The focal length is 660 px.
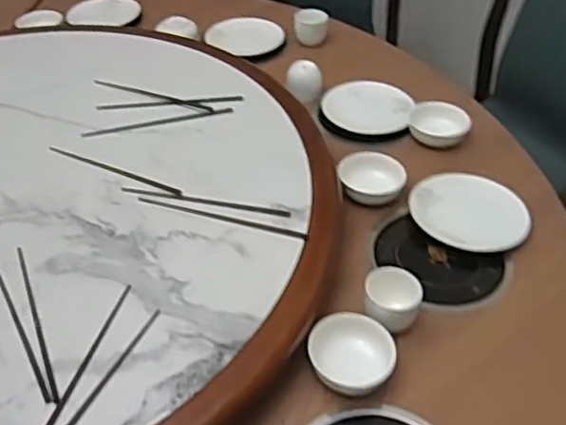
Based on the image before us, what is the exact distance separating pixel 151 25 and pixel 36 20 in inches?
12.03

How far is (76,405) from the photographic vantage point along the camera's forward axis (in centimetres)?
80.1

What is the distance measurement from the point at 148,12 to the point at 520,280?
1.239m

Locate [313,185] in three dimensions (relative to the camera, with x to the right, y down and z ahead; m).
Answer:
(0.051, -0.045, 1.108)

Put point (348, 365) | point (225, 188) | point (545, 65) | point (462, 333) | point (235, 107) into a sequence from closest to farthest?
point (348, 365) → point (462, 333) → point (225, 188) → point (235, 107) → point (545, 65)

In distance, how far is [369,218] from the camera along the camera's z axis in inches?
45.70

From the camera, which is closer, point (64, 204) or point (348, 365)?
point (348, 365)

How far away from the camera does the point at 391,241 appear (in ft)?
3.724

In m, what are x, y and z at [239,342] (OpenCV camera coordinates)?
(-0.057, 0.169, 0.872)

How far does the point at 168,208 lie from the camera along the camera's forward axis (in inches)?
42.08

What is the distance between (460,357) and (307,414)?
242 millimetres

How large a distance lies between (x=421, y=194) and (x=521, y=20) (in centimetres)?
91.6

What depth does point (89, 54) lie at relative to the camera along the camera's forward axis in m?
1.429

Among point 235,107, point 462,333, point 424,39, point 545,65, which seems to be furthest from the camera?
point 424,39

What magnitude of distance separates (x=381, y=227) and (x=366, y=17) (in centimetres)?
128.0

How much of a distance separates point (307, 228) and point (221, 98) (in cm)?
41.8

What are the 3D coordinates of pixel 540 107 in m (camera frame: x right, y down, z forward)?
(0.721, -0.294, 1.886)

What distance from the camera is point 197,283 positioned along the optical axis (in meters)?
0.955

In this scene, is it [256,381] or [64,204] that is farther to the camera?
[64,204]

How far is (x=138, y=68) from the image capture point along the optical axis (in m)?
1.412

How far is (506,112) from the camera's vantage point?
1.996 m

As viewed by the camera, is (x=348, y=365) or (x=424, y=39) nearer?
(x=348, y=365)

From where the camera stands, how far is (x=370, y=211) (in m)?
1.173
